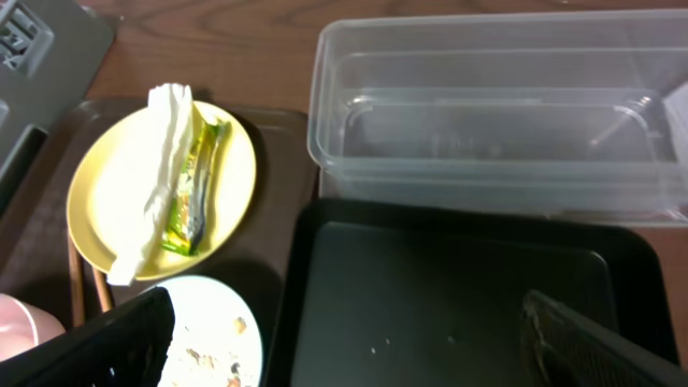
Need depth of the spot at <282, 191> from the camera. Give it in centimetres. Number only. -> 34.0
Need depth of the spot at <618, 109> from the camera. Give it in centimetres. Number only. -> 33.2
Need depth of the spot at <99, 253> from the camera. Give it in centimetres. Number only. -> 31.8
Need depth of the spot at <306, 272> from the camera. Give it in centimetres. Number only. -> 30.7
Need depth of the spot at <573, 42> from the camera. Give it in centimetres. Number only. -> 28.4
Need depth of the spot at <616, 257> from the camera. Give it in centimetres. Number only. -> 28.2
